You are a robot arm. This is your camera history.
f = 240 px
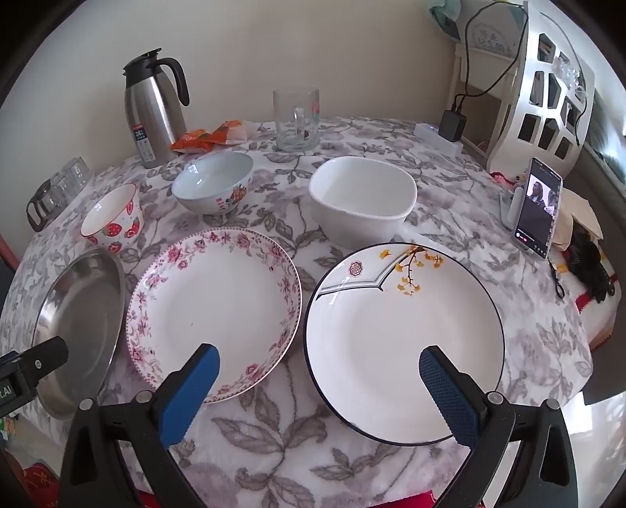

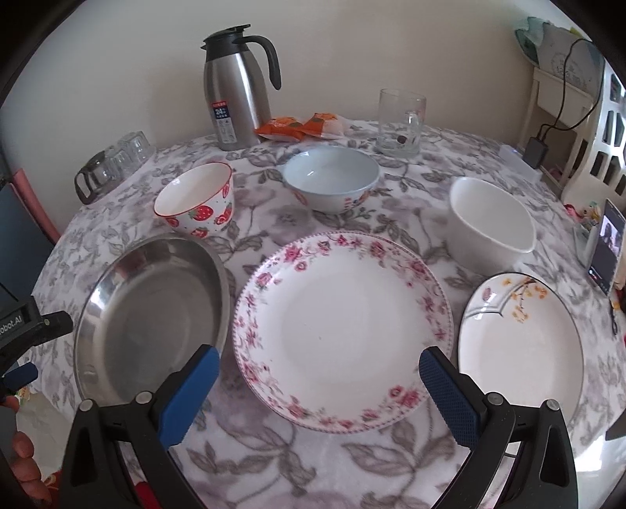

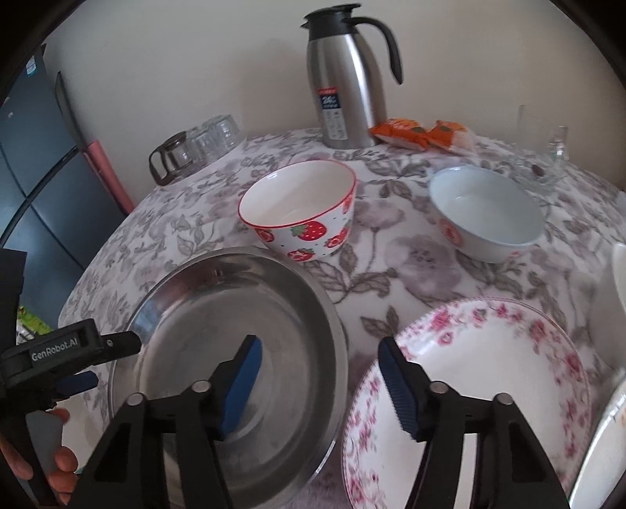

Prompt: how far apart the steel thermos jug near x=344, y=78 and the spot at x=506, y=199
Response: approx 29.3 centimeters

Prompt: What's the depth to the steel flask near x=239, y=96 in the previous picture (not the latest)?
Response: 34.2 centimeters or so.

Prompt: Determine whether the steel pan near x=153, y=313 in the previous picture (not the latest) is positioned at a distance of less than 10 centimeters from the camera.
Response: no

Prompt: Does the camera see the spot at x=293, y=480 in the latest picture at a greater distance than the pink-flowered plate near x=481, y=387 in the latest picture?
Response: no

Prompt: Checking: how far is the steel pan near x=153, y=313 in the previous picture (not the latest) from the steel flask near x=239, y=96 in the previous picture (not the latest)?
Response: That's roughly 40.0 centimeters.

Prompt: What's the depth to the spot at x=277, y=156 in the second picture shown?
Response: I'd say 37.0 centimeters.

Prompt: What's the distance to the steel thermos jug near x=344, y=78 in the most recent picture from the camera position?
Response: Looks like 27.8 centimeters.

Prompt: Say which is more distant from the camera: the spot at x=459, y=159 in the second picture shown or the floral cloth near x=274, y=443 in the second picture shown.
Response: The spot at x=459, y=159 in the second picture shown is deeper.

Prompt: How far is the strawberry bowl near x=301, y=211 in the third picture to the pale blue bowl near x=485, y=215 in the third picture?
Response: I'd say 20.5 centimeters.

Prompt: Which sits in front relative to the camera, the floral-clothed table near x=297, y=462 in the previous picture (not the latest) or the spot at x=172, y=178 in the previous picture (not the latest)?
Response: That's the floral-clothed table near x=297, y=462 in the previous picture (not the latest).

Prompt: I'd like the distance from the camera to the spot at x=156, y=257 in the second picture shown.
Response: Estimated at 25.6 centimeters.

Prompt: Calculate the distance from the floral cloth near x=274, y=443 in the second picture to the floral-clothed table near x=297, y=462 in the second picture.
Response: Roughly 2.4 centimeters in a straight line.

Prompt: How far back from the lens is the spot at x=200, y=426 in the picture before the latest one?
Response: The camera is 15.9 centimeters from the spot at x=200, y=426 in the picture before the latest one.

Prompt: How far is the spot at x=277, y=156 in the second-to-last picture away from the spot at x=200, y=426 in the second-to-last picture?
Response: Around 39.5 centimeters.

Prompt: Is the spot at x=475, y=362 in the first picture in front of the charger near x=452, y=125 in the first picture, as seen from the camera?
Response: yes

